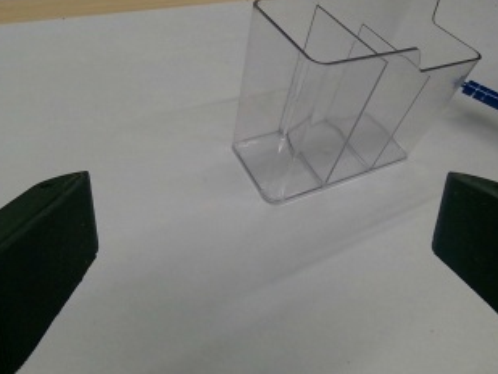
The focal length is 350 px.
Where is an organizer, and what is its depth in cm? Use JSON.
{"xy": [356, 70], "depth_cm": 15.6}
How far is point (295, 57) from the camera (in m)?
0.155
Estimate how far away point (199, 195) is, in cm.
21.9
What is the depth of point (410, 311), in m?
0.190
